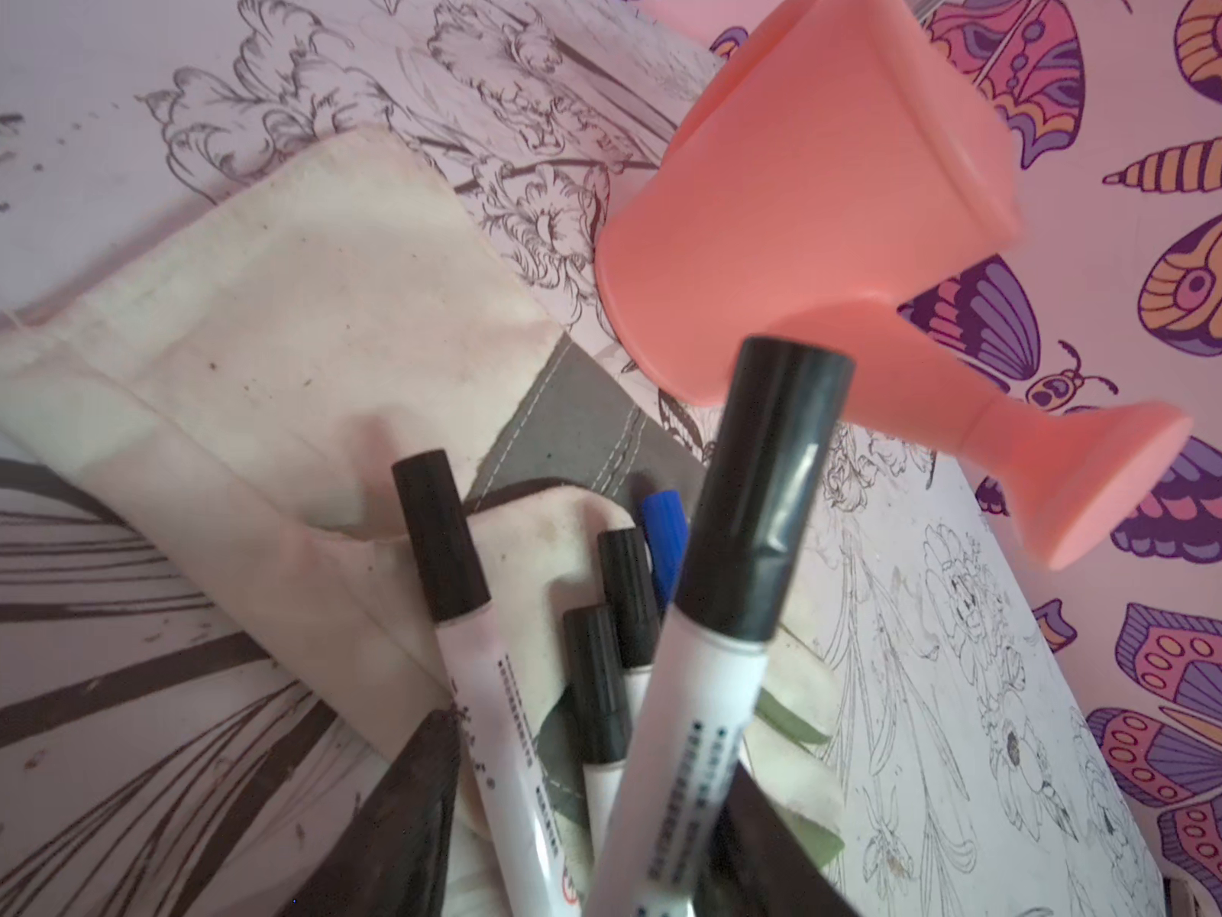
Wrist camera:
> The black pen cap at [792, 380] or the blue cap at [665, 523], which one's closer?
the black pen cap
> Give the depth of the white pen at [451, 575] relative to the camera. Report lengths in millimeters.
approx. 113 millimeters
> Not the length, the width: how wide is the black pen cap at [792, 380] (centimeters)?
approx. 1.3 centimeters
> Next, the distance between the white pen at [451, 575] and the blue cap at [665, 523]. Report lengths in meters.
approx. 0.077 meters
